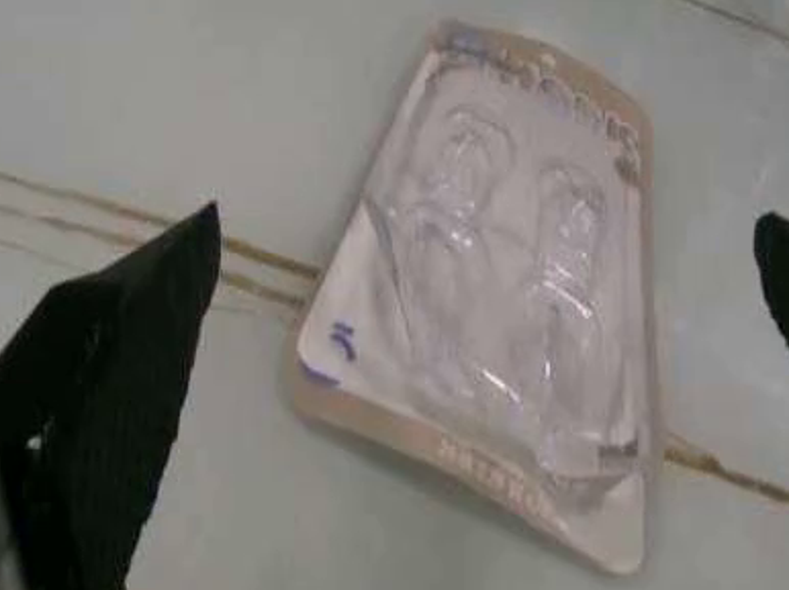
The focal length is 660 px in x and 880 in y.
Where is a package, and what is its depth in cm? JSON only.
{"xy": [497, 272], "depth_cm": 22.5}
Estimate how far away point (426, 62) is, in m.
0.288
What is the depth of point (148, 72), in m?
0.250
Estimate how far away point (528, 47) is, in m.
0.314
